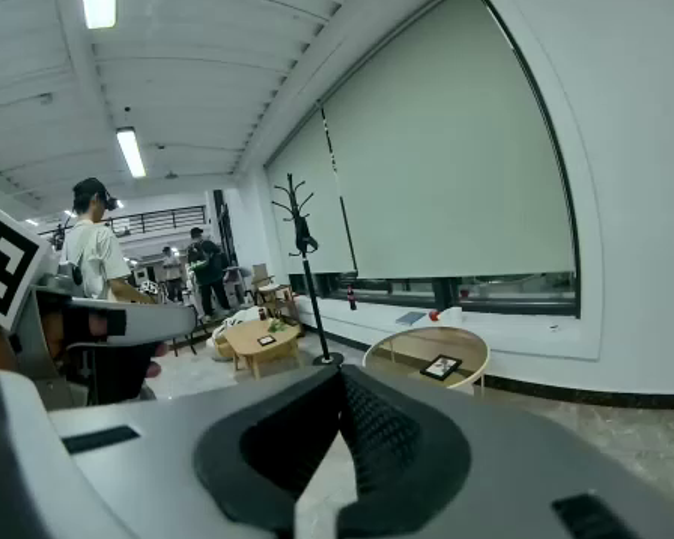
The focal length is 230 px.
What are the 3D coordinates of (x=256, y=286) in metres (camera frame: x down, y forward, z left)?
(0.271, 3.426, 1.238)

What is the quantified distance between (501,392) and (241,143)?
416.5 centimetres

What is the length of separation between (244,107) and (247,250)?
2.780m

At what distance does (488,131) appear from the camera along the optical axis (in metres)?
1.016

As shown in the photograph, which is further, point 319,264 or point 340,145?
point 319,264

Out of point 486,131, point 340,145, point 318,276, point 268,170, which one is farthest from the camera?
point 268,170

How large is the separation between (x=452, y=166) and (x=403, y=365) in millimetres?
1261

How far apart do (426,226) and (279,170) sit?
2431mm

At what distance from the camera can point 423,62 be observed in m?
1.154

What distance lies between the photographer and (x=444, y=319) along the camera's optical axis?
55.23 inches

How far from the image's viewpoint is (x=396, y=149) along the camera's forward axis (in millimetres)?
1541

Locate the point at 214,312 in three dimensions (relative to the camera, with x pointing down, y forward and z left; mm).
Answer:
(723, 3544, 2035)

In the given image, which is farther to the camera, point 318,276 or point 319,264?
point 318,276

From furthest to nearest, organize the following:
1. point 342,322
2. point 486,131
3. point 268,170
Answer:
point 268,170 > point 342,322 > point 486,131

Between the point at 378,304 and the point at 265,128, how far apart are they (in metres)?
2.571

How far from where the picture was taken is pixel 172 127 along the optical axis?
85.22 inches

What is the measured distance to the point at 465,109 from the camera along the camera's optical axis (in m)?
1.069

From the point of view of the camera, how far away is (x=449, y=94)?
111.2 cm

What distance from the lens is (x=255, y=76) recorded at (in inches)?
71.54

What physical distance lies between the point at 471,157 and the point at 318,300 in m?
2.398

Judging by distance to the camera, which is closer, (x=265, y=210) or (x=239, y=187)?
(x=265, y=210)

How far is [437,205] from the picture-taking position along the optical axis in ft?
4.624

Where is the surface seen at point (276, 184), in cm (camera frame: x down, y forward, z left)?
(-127.7, 326.5, 92.7)
